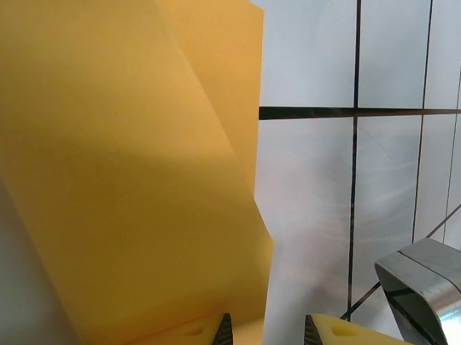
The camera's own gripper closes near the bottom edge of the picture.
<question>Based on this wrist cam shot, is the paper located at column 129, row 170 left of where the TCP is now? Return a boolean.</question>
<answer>true</answer>
